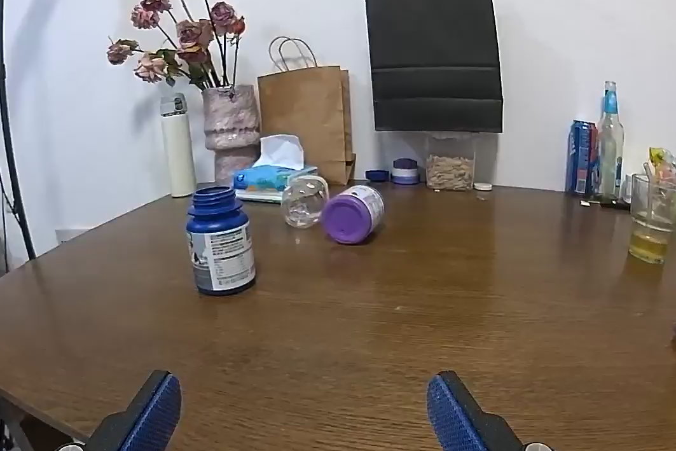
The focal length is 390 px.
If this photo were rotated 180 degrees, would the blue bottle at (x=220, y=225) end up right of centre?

Yes

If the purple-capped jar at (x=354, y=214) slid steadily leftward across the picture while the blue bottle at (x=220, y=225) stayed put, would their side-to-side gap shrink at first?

Yes

